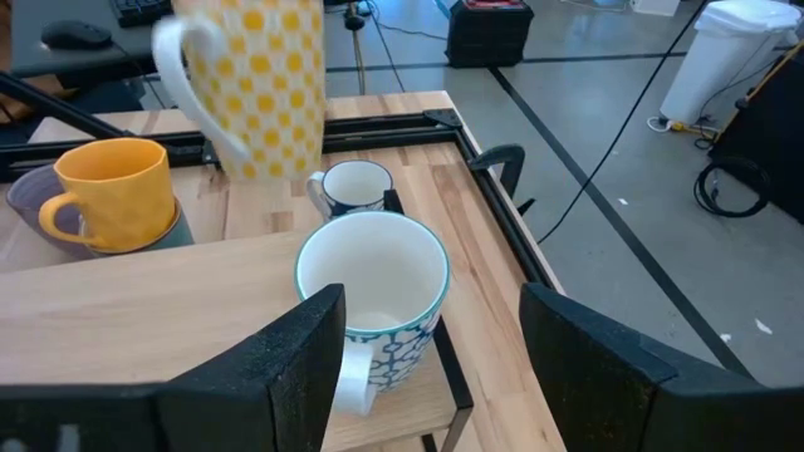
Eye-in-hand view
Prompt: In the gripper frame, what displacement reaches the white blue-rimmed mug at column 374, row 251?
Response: Move 26 mm to the left, 45 mm down and 132 mm forward.

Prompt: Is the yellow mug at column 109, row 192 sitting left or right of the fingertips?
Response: Should be left.

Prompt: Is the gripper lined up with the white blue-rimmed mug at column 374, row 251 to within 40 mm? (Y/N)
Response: N.

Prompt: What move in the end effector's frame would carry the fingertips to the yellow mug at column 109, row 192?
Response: The fingertips will meet the yellow mug at column 109, row 192 after a gripper-frame move of 270 mm to the left, 42 mm down and 254 mm forward.

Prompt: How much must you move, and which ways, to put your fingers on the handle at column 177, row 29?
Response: 113 mm to the left, 76 mm up and 111 mm forward.

